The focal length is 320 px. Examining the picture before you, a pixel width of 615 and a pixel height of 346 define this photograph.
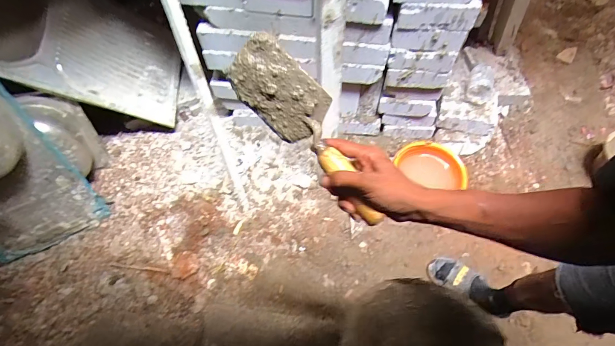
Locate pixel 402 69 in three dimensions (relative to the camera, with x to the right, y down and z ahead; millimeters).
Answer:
(314, -340, 1040)

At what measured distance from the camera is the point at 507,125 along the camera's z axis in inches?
55.69

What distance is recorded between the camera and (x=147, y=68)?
52.84 inches

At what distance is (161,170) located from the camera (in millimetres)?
1318

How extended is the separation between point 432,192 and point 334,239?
880mm

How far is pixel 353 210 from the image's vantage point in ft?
1.318

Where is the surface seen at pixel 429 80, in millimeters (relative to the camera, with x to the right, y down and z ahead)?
(410, -313, 1066)

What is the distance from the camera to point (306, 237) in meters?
1.214

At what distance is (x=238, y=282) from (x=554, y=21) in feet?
6.983

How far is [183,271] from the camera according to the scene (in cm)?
114.1

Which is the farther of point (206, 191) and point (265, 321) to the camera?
point (206, 191)

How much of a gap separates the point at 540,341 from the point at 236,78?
4.134ft

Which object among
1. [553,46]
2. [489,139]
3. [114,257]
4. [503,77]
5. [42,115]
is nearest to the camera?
[42,115]

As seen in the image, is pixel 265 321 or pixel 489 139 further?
pixel 489 139

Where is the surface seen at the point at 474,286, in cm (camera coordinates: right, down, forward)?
(56.4, 38.5, 107.1)

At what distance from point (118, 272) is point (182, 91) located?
791mm

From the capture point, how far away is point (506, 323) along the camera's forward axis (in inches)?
42.25

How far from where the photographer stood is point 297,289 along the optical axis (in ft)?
3.699

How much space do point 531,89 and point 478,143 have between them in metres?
0.520

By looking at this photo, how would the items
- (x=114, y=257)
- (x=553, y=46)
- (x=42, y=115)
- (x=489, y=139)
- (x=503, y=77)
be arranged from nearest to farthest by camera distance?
(x=42, y=115)
(x=114, y=257)
(x=489, y=139)
(x=503, y=77)
(x=553, y=46)

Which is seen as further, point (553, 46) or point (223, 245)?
point (553, 46)

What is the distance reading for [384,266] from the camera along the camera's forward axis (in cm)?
114.6

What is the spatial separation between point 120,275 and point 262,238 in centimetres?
52.8
